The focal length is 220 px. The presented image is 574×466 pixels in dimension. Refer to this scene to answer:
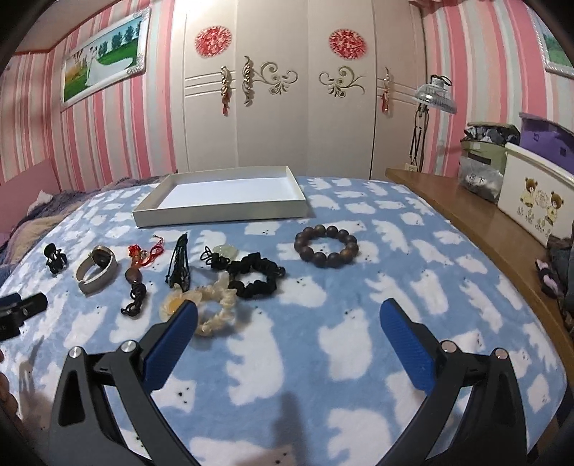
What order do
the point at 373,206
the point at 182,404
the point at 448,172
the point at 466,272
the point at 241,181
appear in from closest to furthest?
the point at 182,404 → the point at 466,272 → the point at 373,206 → the point at 241,181 → the point at 448,172

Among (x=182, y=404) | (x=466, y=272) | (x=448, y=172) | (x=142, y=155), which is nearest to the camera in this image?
(x=182, y=404)

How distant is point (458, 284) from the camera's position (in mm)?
240

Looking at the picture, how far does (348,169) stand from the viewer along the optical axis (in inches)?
49.61

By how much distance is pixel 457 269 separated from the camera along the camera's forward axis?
10.48 inches

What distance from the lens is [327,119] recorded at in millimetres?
1112

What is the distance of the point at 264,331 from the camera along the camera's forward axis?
0.197 m

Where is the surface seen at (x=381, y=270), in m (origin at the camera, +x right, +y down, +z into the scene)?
(0.124, 0.044, 0.275)

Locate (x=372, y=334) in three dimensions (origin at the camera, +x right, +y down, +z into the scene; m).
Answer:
(0.083, 0.096, 0.191)

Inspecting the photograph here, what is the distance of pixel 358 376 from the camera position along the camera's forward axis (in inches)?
6.06

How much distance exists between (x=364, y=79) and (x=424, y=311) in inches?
50.37

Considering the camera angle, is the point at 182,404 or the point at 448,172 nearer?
the point at 182,404

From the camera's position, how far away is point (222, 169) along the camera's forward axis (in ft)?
1.831

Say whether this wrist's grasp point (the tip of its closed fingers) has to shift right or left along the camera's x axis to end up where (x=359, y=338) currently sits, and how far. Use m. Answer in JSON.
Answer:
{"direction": "right", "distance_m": 0.067}

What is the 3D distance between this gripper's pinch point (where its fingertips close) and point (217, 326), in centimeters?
9.8

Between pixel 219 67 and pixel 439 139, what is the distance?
1.366 meters

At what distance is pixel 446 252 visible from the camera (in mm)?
304

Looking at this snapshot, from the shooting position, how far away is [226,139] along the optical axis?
114.1cm

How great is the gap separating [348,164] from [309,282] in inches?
45.26

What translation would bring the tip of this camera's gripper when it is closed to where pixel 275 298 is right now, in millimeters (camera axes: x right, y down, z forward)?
(-15, 31, 106)

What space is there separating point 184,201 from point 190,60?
106.2 cm

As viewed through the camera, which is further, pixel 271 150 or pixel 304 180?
pixel 271 150

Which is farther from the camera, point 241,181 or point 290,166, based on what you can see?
point 290,166

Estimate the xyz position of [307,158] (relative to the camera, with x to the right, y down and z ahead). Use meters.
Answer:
(0.118, -0.452, 1.231)

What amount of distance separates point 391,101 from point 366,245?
119.8 centimetres

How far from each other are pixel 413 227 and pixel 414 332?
0.353 meters

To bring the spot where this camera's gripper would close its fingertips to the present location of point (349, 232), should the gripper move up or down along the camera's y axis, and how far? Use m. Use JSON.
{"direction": "up", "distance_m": 0.043}
